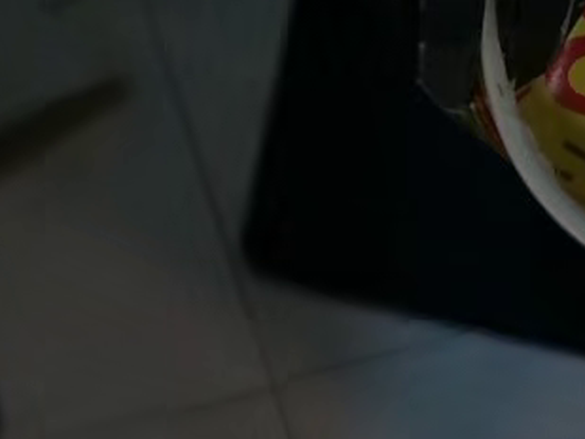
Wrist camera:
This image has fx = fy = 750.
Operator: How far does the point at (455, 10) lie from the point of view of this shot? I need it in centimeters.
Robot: It's 7.7 centimeters away.
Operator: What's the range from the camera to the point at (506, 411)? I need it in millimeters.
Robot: The point at (506, 411) sits about 890 millimeters away.
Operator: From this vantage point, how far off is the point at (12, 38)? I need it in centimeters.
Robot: Looks like 93.4 centimeters.
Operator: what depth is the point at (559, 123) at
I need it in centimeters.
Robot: 12.1 centimeters.
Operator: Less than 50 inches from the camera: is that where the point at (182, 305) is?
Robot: Yes.
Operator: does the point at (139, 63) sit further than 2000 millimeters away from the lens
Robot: No.
